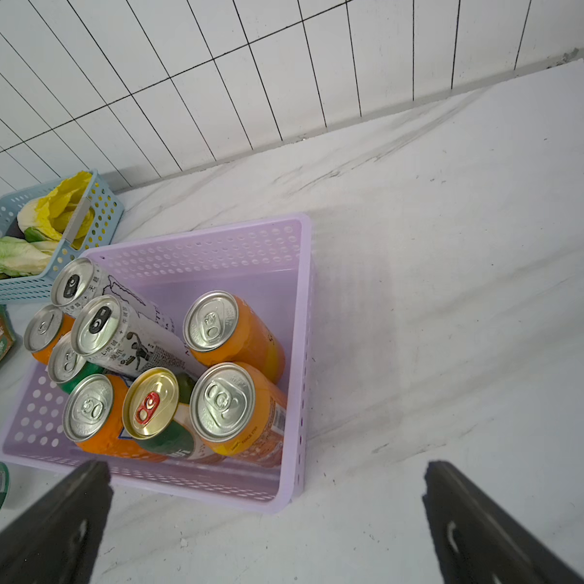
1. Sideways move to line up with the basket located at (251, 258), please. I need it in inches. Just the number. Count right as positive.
-0.9
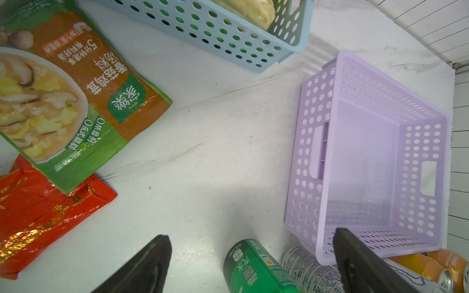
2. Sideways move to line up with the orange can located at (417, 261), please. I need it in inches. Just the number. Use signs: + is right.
11.6
